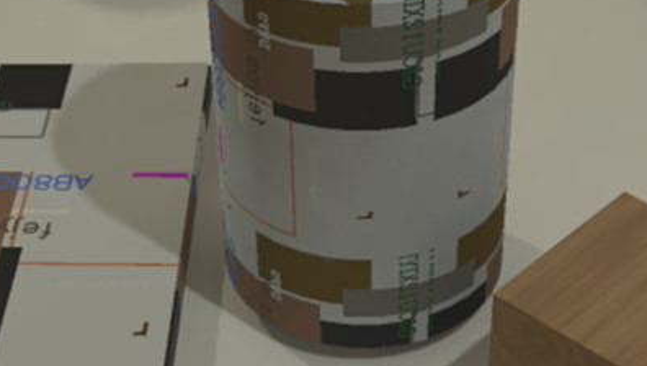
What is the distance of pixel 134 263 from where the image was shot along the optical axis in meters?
0.455

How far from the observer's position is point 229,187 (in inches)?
16.85

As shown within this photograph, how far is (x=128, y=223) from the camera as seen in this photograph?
0.470m

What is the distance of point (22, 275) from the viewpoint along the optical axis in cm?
45.2

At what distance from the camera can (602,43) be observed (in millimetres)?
562

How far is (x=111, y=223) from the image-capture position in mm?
470

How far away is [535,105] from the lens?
0.533 metres

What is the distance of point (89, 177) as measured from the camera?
488 millimetres

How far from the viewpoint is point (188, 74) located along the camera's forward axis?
20.98 inches
